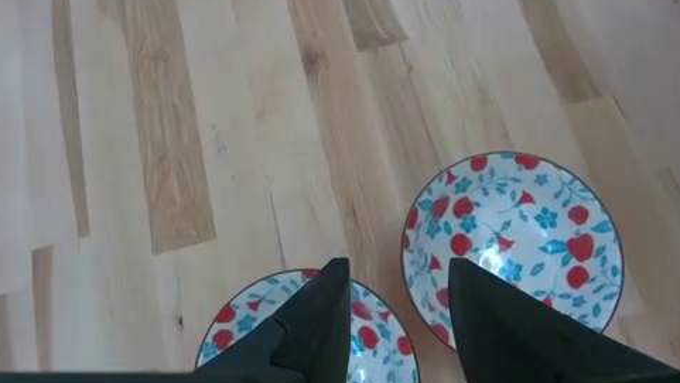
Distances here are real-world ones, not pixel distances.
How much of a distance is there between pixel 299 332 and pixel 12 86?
0.412 meters

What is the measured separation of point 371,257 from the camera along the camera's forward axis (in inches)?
12.20

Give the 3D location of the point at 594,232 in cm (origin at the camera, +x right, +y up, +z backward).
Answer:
(14.5, -2.3, -25.6)

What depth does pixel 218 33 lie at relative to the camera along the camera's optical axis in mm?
371

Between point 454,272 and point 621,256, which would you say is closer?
point 454,272

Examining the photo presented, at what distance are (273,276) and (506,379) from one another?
0.195 meters

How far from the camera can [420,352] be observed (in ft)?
0.952

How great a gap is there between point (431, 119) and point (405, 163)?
0.128 feet

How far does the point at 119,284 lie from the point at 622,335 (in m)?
0.335

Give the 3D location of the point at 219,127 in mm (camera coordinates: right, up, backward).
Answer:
(-89, 47, -348)

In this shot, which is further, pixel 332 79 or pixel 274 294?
pixel 332 79

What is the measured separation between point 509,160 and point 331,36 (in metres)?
0.176

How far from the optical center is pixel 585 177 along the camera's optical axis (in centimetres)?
31.1

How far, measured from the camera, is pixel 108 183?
343 millimetres

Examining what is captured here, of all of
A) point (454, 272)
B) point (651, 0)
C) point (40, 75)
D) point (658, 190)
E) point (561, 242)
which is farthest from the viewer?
point (40, 75)

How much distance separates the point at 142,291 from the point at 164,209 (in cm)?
5.9

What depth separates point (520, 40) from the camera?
0.345 m

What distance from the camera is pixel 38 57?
38.0cm

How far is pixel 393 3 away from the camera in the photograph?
0.364m

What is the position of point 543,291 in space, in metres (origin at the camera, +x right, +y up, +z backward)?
(0.126, -0.062, -0.277)

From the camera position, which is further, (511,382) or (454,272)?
(454,272)

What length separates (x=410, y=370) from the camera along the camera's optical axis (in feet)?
0.789

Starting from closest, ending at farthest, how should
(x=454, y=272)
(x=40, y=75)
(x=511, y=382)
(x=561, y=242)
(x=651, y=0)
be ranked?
(x=511, y=382) → (x=454, y=272) → (x=561, y=242) → (x=651, y=0) → (x=40, y=75)
